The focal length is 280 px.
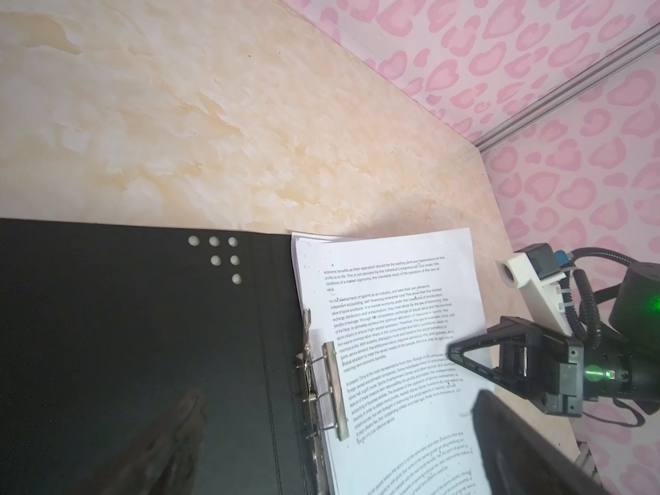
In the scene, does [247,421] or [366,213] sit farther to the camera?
[366,213]

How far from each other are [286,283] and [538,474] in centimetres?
21.0

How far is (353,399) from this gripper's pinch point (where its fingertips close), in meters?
0.181

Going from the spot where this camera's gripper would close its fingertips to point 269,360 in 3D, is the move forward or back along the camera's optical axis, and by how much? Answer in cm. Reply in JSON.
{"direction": "forward", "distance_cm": 12.6}

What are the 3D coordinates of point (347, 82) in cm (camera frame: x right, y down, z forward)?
(2.8, -24.5, 43.8)

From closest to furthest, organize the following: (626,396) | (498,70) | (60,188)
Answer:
(60,188), (626,396), (498,70)

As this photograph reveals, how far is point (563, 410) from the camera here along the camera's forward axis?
0.792 feet

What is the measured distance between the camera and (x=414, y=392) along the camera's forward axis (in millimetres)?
307

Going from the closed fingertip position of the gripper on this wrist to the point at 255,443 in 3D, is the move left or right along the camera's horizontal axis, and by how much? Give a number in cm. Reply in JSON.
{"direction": "left", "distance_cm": 5.4}

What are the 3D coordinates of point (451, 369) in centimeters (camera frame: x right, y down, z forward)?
(15.3, 14.4, 34.5)

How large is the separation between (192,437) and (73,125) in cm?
21.4

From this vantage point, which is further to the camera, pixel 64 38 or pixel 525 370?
pixel 525 370

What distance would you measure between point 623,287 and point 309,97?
0.391 metres

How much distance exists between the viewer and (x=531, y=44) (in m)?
0.548

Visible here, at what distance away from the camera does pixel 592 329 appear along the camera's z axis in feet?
0.824

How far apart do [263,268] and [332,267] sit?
3.05 inches

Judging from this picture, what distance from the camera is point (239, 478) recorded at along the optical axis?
184 millimetres

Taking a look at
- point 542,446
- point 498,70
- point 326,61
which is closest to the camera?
point 542,446

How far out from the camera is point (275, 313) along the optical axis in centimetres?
23.7

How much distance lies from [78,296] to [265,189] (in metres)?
0.158

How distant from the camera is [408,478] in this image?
0.268 metres

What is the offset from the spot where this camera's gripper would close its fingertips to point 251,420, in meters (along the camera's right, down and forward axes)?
(-0.058, 0.065, 0.105)

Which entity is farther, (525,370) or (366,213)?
(366,213)

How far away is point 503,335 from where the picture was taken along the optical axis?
282mm

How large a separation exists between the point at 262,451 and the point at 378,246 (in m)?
0.219

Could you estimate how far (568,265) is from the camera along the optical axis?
10.79 inches

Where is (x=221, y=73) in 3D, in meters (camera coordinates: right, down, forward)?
(-0.111, -0.166, 0.287)
